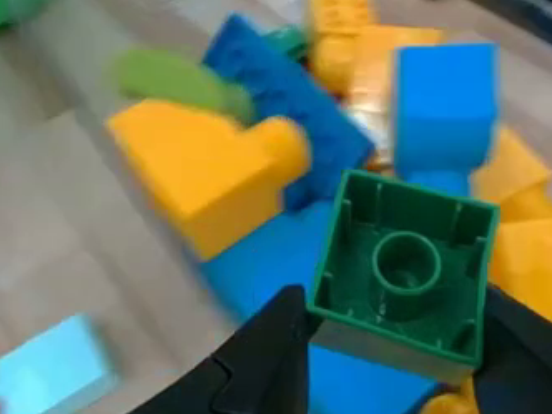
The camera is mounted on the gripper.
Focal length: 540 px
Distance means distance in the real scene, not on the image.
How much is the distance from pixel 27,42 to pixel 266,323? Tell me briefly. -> About 36.5 cm apart.
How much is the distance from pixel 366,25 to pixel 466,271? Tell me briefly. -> About 18.7 cm apart.
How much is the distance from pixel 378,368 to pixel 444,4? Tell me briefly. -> About 26.5 cm apart.
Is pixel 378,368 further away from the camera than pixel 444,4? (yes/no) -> No.
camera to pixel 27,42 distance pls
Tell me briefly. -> The camera is 38.6 cm from pixel 27,42.
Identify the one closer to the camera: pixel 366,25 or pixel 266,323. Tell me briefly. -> Pixel 266,323 is closer to the camera.
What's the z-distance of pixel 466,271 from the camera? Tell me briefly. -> The depth is 10.4 cm.
